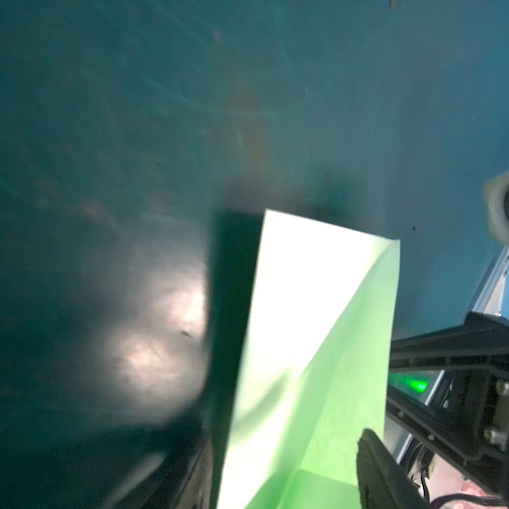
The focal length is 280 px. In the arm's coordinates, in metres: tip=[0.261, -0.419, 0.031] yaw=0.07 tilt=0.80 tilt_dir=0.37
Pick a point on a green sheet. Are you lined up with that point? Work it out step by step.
Green sheet: at (312, 375)
Where the gripper would land if lowered vertically: (250, 407)
Offset right in the image ≈ 0.032 m
Offset up in the image ≈ -0.001 m
Image right, in the arm's axes = (cos(yaw), sin(yaw)) = (cos(0.07), sin(0.07)) = (0.998, 0.070)
Image up, in the arm's axes = (-sin(yaw), cos(yaw)) = (-0.070, 0.998)
Move = offset right × image right + offset up × image up = 0.032 × (0.998, 0.070) + (-0.001) × (-0.070, 0.998) = (0.032, 0.001) m
New position = tip + move = (0.261, -0.419) + (0.032, 0.001) = (0.293, -0.418) m
Length of the move = √(0.032² + 0.001²) = 0.032 m
Lined up (within 0.02 m)? 0.032 ≥ 0.02, so no
